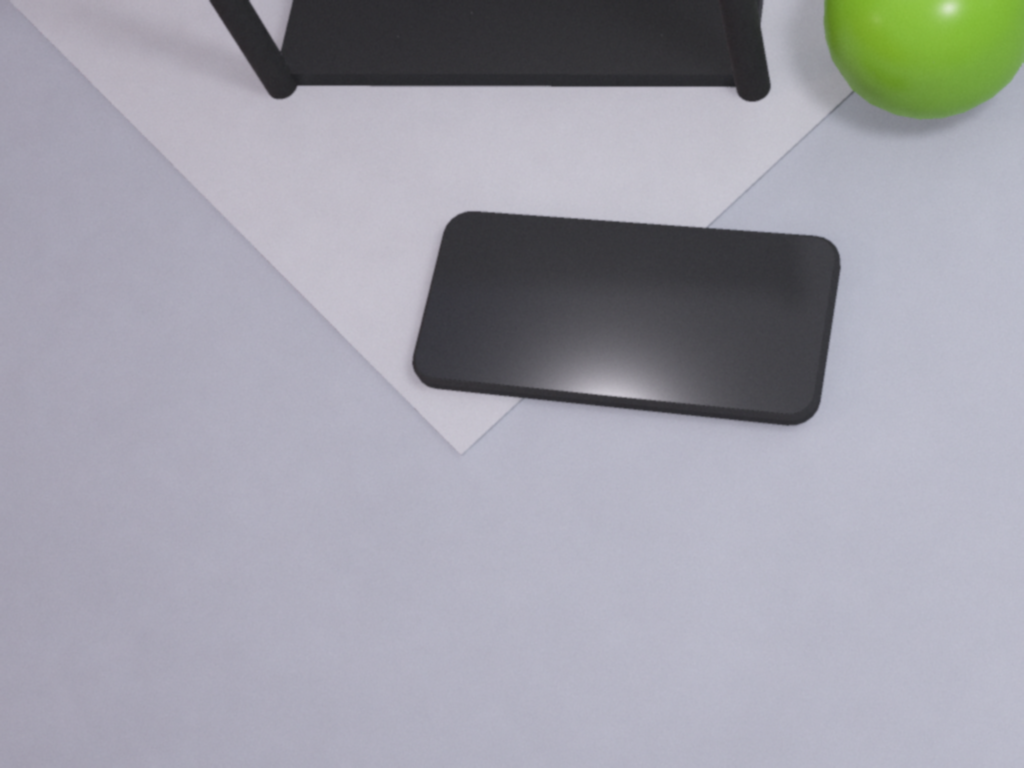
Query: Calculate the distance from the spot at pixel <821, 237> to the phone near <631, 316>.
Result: 7.7 cm
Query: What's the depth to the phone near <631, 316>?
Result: 65.3 cm
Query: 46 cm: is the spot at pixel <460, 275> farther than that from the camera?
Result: yes
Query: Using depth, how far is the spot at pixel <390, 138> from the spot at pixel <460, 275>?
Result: 8.0 cm
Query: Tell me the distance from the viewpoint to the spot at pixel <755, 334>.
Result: 63.8 cm
